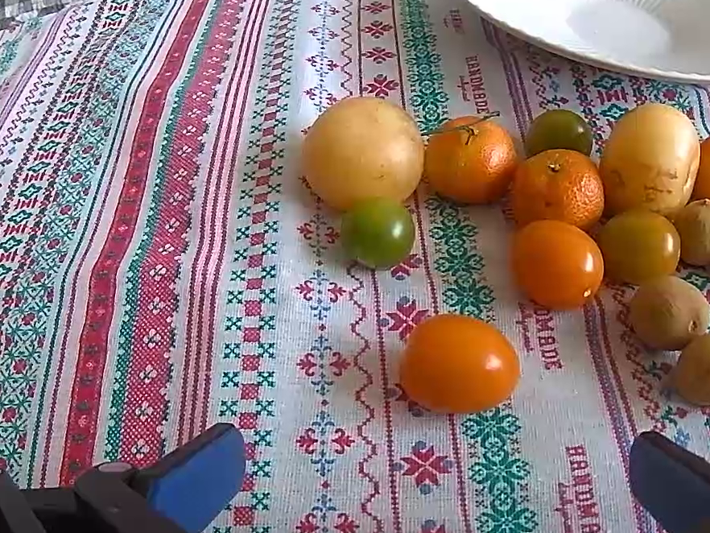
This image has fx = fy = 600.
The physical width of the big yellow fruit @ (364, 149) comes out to 1.9 inches.
